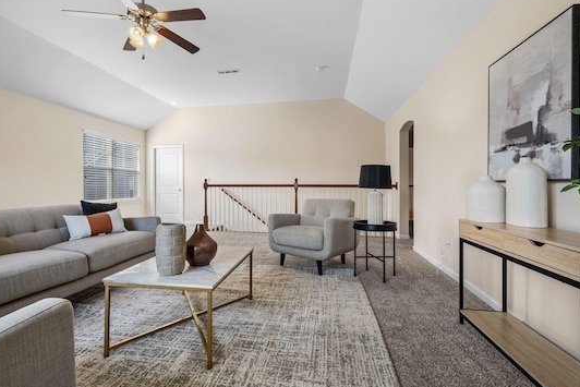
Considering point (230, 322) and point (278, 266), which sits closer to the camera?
point (230, 322)

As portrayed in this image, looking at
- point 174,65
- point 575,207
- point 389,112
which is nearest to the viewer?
point 575,207

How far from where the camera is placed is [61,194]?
458 centimetres

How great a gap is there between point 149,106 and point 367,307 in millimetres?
5900

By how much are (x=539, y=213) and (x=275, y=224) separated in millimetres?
2434

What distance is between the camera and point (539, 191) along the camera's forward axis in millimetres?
1756

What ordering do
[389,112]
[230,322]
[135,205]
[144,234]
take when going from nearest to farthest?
[230,322] → [144,234] → [389,112] → [135,205]

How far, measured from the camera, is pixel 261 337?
1898mm

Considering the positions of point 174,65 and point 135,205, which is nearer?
point 174,65

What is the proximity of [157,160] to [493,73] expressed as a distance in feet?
22.2

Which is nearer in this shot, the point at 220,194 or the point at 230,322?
the point at 230,322

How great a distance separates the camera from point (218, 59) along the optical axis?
421cm

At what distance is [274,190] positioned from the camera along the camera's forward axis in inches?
253

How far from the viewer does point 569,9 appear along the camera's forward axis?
5.32 ft

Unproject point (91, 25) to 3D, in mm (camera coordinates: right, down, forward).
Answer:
(-2397, -2018, 3117)

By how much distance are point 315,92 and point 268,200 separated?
2.57 m

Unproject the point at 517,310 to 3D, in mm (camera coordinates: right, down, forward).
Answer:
(1584, 814, 2150)

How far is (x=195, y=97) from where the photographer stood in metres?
5.97

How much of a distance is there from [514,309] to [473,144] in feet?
4.53

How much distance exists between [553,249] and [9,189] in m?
5.76

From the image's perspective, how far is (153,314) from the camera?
7.10 feet

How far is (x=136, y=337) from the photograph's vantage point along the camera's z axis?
5.85ft

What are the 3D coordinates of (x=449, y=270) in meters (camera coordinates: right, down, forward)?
(1.69, 0.82, 3.21)
